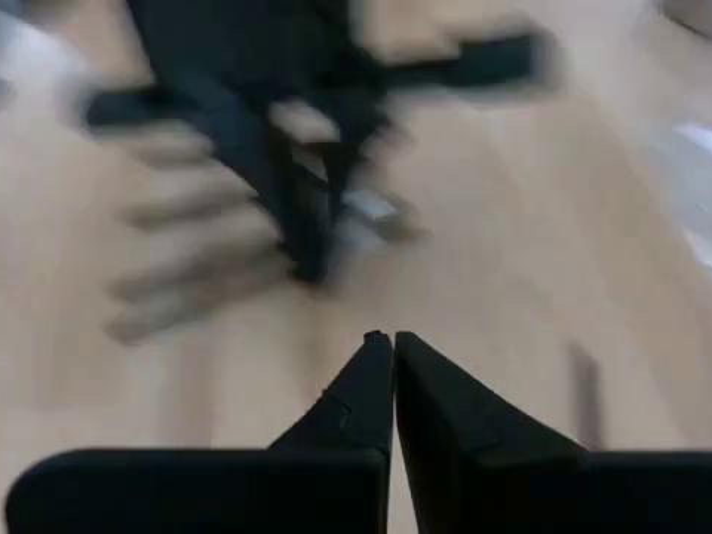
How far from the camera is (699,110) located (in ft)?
1.03

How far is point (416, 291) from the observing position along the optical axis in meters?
0.23

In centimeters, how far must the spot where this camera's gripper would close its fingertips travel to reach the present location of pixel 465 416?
4.4

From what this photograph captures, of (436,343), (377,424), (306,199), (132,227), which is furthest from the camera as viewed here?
(132,227)

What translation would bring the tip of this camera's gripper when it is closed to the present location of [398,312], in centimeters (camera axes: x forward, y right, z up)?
(11.3, 1.2, -0.2)

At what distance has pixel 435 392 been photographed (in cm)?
7.4

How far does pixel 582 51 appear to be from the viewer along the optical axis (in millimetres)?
351

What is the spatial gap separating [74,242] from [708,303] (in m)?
0.32

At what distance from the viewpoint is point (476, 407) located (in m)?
0.07

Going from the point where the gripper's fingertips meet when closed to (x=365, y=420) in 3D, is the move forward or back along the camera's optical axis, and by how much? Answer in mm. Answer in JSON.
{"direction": "back", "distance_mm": 45}

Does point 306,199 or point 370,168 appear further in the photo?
point 370,168

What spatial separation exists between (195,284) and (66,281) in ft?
0.21

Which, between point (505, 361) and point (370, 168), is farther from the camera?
point (370, 168)

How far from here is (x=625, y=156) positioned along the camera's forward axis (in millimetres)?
286

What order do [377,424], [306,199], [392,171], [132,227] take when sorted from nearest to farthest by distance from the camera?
[377,424] → [306,199] → [132,227] → [392,171]

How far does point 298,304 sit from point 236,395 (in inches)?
1.96

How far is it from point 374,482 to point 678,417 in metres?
0.21

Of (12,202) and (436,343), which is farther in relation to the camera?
(12,202)

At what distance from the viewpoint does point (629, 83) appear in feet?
1.08

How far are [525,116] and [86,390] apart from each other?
288 millimetres

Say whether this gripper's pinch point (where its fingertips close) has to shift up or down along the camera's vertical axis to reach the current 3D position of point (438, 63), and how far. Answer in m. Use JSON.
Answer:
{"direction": "up", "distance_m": 0.086}

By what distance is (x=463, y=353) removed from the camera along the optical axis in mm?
211

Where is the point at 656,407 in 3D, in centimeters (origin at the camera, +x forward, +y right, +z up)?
(20.0, 12.4, -5.8)

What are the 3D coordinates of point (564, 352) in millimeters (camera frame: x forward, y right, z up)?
(213, 92, -38)

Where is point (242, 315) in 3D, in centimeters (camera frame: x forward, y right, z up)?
(21.9, -5.3, -2.2)

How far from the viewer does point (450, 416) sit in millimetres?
66

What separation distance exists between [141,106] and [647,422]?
237 millimetres
